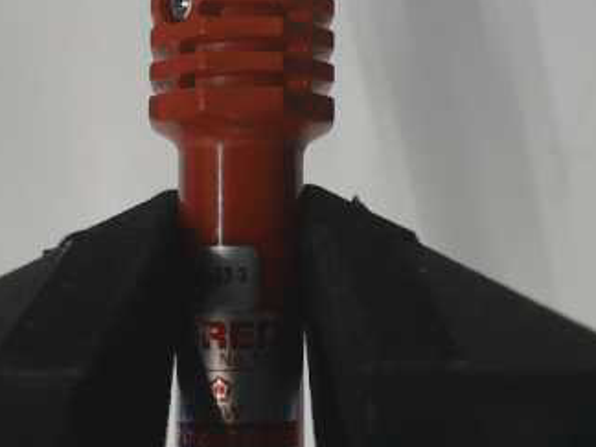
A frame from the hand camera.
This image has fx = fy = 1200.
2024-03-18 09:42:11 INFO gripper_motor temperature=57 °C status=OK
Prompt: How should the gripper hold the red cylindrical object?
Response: Grip it firmly but gently around its smooth shaft, so it doesn't slip or twist.

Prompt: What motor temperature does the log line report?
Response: 57 °C

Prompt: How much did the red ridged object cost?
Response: I can't tell its price from the photo.

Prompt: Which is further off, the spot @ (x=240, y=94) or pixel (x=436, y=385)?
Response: spot @ (x=240, y=94)

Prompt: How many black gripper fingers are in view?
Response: Two fingers

